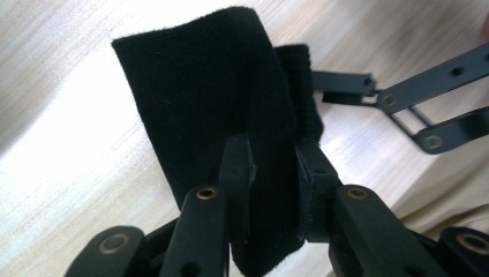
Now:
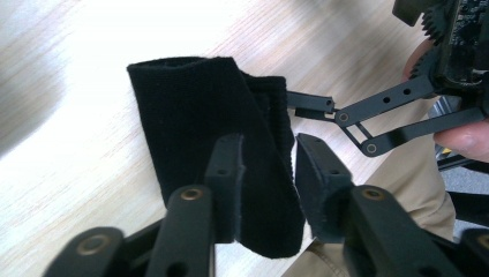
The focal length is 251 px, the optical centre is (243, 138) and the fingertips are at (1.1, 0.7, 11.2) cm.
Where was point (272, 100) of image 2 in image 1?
[292, 77]
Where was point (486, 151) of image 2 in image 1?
out of view
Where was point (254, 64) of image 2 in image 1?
[270, 34]
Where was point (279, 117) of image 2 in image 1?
[302, 98]
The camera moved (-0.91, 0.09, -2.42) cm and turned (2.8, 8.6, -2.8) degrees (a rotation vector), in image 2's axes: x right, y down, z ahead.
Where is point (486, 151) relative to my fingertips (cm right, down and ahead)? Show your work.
Same point in image 1: out of view, so can't triangulate
Estimated depth ≈ 13.0 cm
Right of the camera = (x - centre x) · depth / focal length = (486 - 243) · 13.0 / 251 = 12.6 cm
Down from the camera = (y - centre y) · depth / focal length = (151 - 138) · 13.0 / 251 = 0.7 cm
Offset = (right, down, depth) - fingertips = (12.6, 0.7, 13.0) - (1.1, 0.7, 11.2) = (11.5, 0.0, 1.8) cm
Would the fingertips close on that exact spot? no
